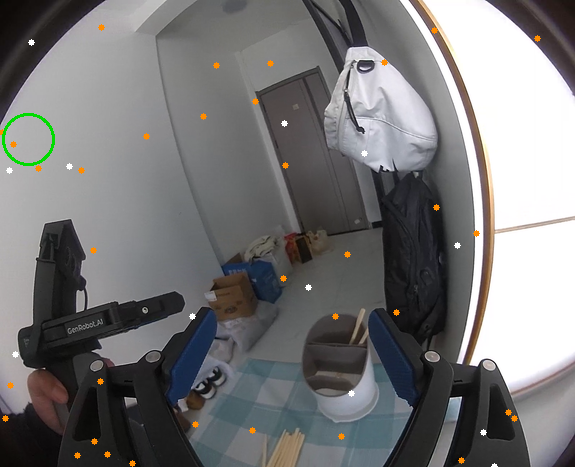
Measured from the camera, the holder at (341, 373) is 0.32 m away.
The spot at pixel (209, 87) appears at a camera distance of 1.59 m.
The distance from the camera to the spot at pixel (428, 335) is 0.48 m.
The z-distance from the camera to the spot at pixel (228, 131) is 1.84 m.
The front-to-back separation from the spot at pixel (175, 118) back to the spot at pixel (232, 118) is 0.65 m.
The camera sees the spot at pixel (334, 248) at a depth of 2.27 m.
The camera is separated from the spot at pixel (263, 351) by 1.16 m.
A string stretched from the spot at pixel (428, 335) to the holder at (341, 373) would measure 0.32 m.
